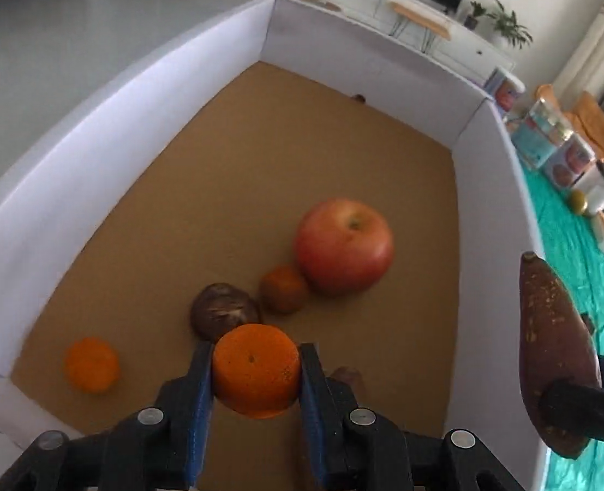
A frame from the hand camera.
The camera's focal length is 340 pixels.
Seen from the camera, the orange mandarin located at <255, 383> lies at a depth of 9.4 cm.
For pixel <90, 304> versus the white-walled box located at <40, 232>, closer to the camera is the white-walled box located at <40, 232>.
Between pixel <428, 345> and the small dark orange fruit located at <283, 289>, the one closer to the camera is the small dark orange fruit located at <283, 289>.
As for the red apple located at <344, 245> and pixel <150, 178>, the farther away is pixel <150, 178>.
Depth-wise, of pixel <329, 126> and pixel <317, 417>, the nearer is pixel <317, 417>.
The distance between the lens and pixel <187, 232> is 22.6 cm.
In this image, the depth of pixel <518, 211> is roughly 24.8 cm.
